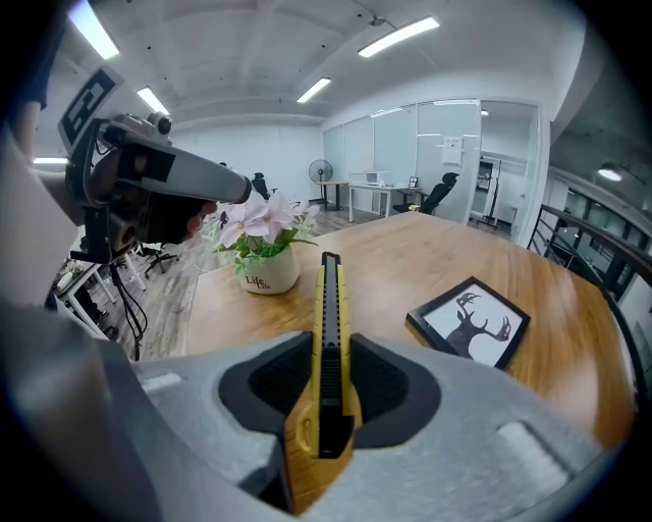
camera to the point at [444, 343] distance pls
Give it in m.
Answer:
0.164 m.
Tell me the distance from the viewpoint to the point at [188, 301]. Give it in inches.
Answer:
50.7 in.
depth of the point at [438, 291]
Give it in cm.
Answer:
26.1 cm.
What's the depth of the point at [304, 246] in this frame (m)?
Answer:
0.471 m.
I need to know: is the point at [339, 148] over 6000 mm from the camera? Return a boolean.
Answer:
False
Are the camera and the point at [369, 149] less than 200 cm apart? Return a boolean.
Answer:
False
